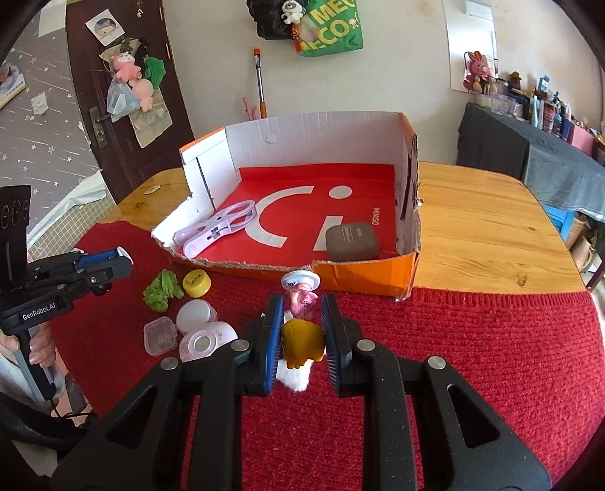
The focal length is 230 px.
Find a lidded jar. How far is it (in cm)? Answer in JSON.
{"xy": [195, 314], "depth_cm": 18.6}
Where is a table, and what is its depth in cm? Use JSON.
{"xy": [488, 234], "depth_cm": 21.8}
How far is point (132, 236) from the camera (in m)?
0.336
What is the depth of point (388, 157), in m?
0.295
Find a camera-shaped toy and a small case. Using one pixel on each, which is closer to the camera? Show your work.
Camera-shaped toy: at (206, 342), depth ≈ 15.1 cm
Small case: at (352, 242), depth ≈ 20.3 cm
Comparison: 15.1 < 20.3
Answer: camera-shaped toy
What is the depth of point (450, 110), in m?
0.902
